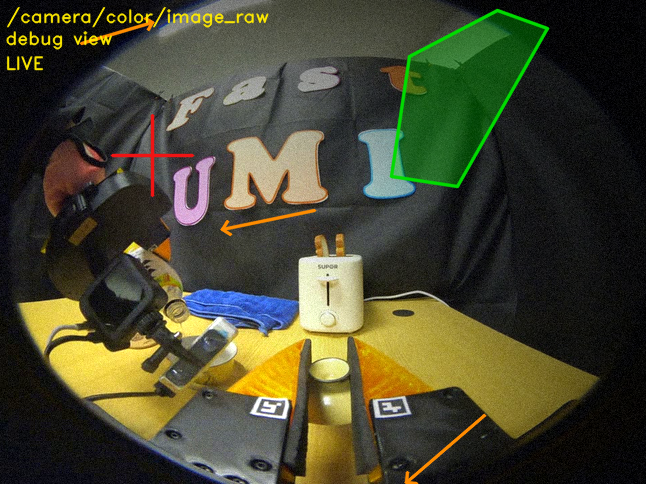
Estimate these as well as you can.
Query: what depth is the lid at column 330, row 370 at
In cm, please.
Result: 10.6 cm
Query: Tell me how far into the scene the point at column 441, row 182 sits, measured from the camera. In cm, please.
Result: 62.5 cm
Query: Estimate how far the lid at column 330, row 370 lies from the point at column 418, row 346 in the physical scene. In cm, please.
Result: 29.1 cm
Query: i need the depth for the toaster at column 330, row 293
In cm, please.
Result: 40.3 cm
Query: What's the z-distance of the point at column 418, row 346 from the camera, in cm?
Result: 31.1 cm
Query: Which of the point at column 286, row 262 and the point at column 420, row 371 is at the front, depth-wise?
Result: the point at column 420, row 371
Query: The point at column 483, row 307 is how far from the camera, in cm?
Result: 56.1 cm
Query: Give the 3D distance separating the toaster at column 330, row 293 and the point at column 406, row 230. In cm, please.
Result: 39.1 cm
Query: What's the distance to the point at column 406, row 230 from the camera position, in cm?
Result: 65.5 cm
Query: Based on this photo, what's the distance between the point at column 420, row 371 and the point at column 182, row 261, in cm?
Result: 102.4 cm
